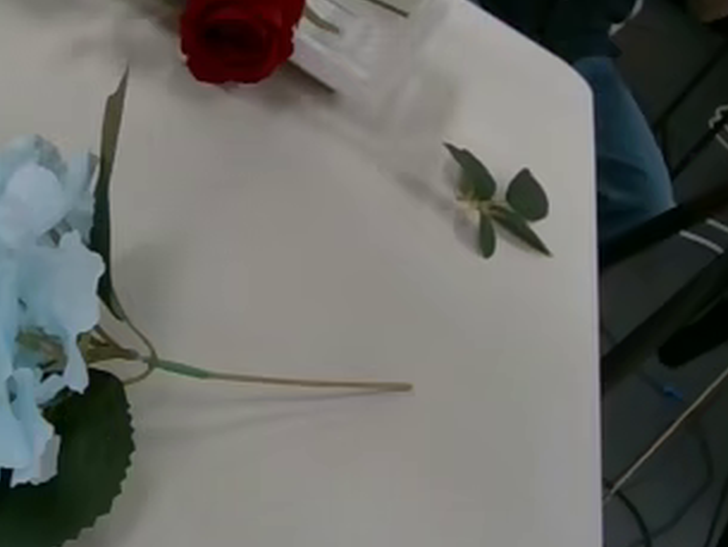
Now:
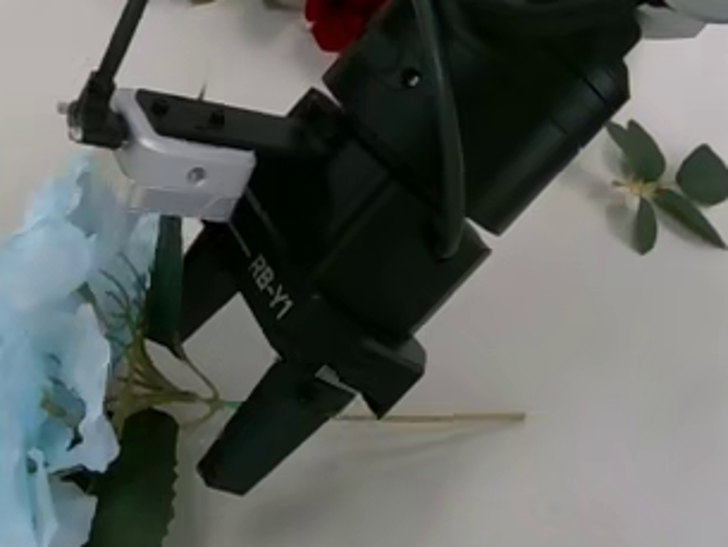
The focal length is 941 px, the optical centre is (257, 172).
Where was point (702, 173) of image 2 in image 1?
[526, 193]
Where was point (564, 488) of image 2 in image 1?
[449, 442]
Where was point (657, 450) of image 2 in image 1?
[518, 411]
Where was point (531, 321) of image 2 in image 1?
[403, 307]
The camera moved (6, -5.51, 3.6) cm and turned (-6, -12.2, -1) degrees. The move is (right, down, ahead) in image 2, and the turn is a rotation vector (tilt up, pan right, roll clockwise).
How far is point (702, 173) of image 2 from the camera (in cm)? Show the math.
Same point in image 1: (526, 193)
Lens distortion: small
Without the rotation = (526, 193) rotated by (6, 12.2, 1) degrees = (762, 98)
Parallax in y = 98 − 173 = -75 px
Pixels from centre = 98 − 172 = -74 px
Depth = (focal length × move down − pixels from centre × move ahead) ÷ parallax = (941 × (-5.51) − (-74) × 3.6) ÷ (-75) = (-5184.91 − (-266.4)) ÷ (-75) = -4918.51 ÷ (-75) = 65.6 cm
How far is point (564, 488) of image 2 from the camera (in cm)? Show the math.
Same point in image 1: (449, 442)
Lens distortion: small
Without the rotation = (449, 442) rotated by (6, 12.2, 1) degrees = (659, 358)
Parallax in y = 358 − 488 = -130 px
Pixels from centre = 358 − 172 = 186 px
Depth = (focal length × move down − pixels from centre × move ahead) ÷ parallax = (941 × (-5.51) − 186 × 3.6) ÷ (-130) = (-5184.91 − 669.6) ÷ (-130) = -5854.51 ÷ (-130) = 45.0 cm
